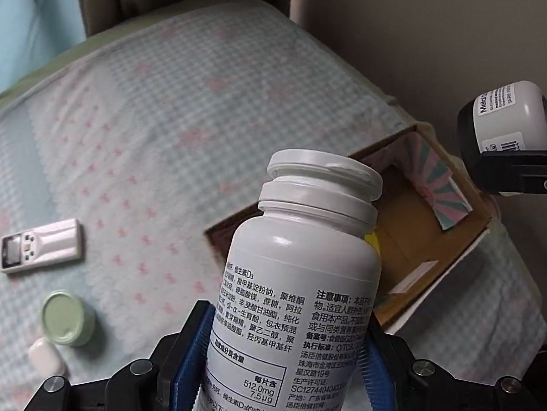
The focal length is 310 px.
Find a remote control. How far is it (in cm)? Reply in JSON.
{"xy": [52, 243], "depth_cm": 34.3}
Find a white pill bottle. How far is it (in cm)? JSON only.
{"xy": [301, 272], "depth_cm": 7.7}
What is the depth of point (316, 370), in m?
0.08
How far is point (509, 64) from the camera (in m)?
0.41
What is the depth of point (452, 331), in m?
0.38
